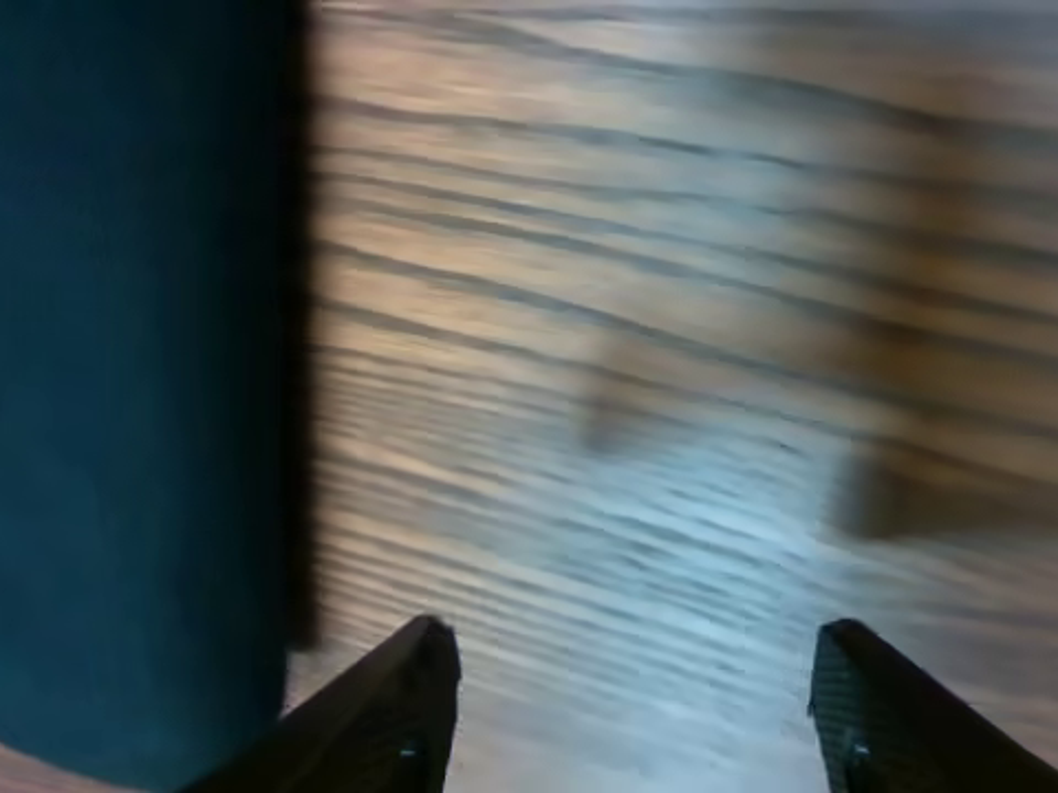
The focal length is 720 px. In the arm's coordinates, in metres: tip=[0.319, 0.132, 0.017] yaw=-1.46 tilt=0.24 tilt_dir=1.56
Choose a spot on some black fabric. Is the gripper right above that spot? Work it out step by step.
Black fabric: at (113, 175)
Where the gripper would land: (670, 543)
Offset right in the image ≈ -0.082 m
Offset up in the image ≈ 0.058 m
Image right, in the arm's axes = (cos(yaw), sin(yaw)) = (cos(-1.46), sin(-1.46)) = (0.111, -0.994)
Image up, in the arm's axes = (-sin(yaw), cos(yaw)) = (0.994, 0.111)
Move = offset right * image right + offset up * image up = -0.082 * (0.111, -0.994) + 0.058 * (0.994, 0.111) = (0.049, 0.088) m
New position = tip + move = (0.319, 0.132) + (0.049, 0.088) = (0.368, 0.220) m
Length of the move = sqrt(0.049^2 + 0.088^2) = 0.101 m
Lined up (within 0.02 m)? 0.101 >= 0.02, so no
